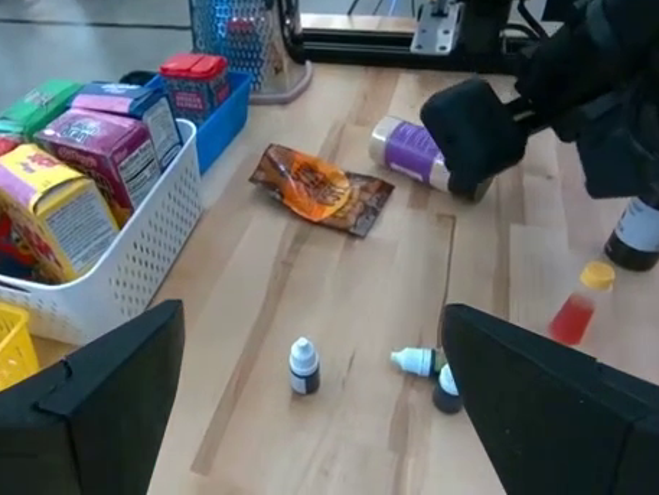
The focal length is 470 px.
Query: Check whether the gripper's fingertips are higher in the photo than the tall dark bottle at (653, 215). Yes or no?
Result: No
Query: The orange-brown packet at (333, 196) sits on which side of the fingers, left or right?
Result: right
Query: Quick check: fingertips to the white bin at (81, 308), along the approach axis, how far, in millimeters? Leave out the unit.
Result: 168
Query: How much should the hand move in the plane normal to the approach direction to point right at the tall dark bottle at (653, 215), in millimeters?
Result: right 249 / down 36
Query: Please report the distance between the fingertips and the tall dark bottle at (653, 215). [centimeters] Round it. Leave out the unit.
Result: 32
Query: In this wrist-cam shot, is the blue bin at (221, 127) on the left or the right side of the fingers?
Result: left
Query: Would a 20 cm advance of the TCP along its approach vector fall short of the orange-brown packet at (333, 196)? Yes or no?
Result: Yes
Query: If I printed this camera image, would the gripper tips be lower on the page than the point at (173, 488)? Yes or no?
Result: No
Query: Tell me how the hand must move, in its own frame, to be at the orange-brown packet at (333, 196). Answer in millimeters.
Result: right 45 / down 55 / forward 324
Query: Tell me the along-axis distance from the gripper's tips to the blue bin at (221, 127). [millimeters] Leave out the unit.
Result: 404
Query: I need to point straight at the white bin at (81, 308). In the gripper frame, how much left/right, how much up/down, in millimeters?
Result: left 132 / down 87
